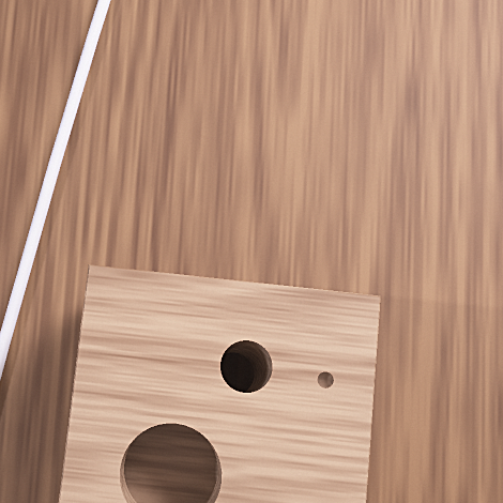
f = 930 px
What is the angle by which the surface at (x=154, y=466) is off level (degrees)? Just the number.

0

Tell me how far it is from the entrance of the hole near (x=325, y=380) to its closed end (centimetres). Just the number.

0.3

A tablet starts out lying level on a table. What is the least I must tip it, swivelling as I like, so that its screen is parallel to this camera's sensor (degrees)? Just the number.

11

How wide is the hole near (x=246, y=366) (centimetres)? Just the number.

1.8

